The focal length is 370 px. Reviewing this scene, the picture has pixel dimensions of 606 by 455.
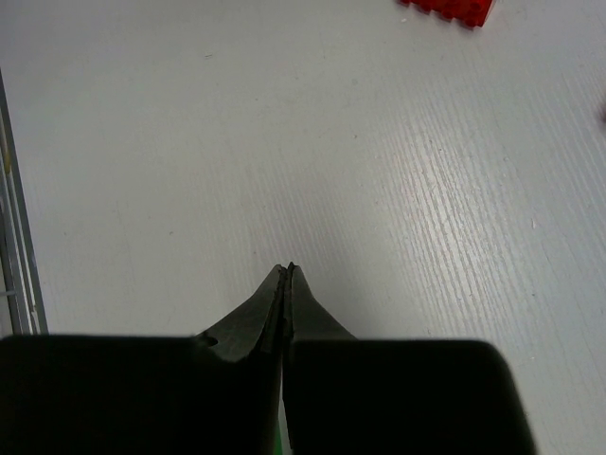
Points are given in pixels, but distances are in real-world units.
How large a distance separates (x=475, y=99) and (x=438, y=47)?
45 millimetres

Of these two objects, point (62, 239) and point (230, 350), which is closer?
point (230, 350)

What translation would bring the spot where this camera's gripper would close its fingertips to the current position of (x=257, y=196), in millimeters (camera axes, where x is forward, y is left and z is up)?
(128, 28, 44)

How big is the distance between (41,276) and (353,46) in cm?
32.0

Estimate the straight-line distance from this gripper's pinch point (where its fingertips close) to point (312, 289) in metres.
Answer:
0.12

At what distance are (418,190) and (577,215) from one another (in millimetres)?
96

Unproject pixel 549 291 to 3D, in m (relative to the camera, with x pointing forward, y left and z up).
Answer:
(0.228, -0.153, -0.036)

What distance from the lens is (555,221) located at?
0.754ft

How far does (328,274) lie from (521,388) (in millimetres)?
139

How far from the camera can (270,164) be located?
277mm

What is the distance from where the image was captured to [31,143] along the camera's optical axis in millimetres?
333

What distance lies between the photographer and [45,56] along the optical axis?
0.34 meters

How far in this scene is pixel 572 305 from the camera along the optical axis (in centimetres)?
22.4

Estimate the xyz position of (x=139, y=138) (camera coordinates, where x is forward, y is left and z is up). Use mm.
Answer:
(306, 136, 78)

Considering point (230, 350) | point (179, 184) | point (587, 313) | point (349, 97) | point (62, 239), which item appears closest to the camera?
point (230, 350)

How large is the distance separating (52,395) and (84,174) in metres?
0.34

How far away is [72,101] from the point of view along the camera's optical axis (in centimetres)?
32.6

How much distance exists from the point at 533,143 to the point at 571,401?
16.0 centimetres

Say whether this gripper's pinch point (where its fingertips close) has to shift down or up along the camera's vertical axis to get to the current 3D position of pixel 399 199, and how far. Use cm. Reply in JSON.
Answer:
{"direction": "up", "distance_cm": 3.9}

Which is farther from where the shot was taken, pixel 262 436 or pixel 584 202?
pixel 584 202

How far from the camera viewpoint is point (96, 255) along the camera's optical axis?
30.6cm

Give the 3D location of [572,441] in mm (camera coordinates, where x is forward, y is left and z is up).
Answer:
(219, -160, -124)

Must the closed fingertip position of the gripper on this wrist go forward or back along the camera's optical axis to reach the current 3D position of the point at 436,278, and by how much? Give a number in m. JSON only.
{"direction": "forward", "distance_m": 0.094}

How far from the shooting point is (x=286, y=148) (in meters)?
0.28

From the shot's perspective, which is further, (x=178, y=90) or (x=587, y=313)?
(x=178, y=90)

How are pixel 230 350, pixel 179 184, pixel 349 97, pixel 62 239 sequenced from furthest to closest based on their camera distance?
pixel 62 239 > pixel 179 184 > pixel 349 97 > pixel 230 350

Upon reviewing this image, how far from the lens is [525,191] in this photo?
235 mm
